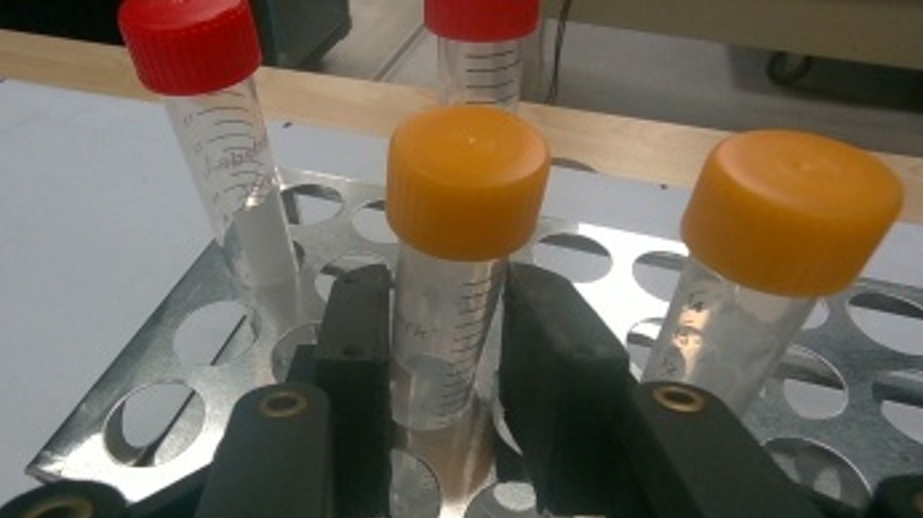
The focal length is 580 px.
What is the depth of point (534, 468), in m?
0.08
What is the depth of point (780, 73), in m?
1.82
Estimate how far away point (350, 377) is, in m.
0.07
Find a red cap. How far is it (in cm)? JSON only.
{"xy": [190, 36], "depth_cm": 8.9}
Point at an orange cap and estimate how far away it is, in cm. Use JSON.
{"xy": [796, 198], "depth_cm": 6.4}
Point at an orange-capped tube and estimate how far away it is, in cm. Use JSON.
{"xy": [470, 158], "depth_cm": 6.4}
